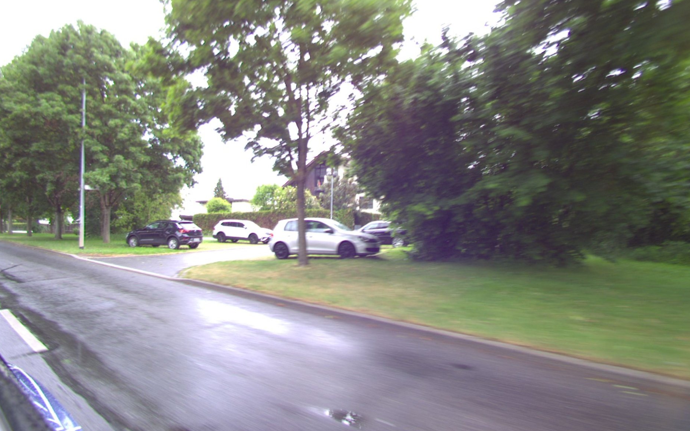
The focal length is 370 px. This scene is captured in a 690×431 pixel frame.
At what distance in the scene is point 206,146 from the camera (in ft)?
78.6

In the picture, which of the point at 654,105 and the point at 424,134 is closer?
the point at 654,105

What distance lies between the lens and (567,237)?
9904mm

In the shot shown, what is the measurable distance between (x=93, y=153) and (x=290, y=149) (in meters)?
13.1

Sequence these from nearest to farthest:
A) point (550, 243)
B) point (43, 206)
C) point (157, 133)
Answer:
1. point (550, 243)
2. point (157, 133)
3. point (43, 206)

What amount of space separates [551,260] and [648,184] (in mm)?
3775

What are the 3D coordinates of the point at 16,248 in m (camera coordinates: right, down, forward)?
(-17.52, 1.71, 19.28)

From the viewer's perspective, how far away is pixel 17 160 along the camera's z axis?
17903 millimetres

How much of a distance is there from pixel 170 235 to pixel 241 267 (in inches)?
412

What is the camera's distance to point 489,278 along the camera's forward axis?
26.8 feet

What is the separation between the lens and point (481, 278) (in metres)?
8.21

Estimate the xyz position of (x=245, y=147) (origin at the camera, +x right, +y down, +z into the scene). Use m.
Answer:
(-2.89, -1.91, 10.62)

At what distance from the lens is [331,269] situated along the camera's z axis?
9.61m

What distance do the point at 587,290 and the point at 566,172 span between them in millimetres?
3174

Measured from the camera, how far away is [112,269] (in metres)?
10.8

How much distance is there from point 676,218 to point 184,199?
2895 centimetres

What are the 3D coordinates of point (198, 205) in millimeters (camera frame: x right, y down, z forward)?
(-27502, -1823, 68492)

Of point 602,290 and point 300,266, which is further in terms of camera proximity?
point 300,266

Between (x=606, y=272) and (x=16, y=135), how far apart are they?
24.7 m

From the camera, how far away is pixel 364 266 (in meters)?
10.1

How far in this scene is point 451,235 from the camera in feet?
40.4

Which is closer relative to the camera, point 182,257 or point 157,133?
point 182,257

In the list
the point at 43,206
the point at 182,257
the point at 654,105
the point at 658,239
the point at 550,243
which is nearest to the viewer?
the point at 654,105
